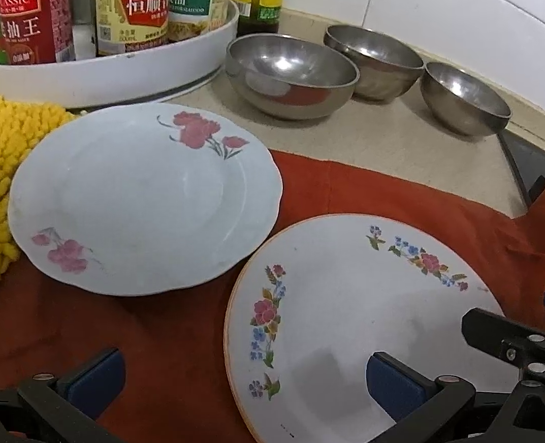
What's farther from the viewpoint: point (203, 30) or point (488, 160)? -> Point (488, 160)
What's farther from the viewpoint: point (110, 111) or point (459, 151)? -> Point (459, 151)
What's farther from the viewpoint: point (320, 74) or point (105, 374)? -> Point (320, 74)
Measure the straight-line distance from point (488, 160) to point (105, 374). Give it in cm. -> 42.1cm
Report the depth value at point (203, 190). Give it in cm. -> 24.6cm
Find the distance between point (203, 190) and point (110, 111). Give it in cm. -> 11.2cm
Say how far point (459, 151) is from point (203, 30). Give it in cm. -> 28.6cm
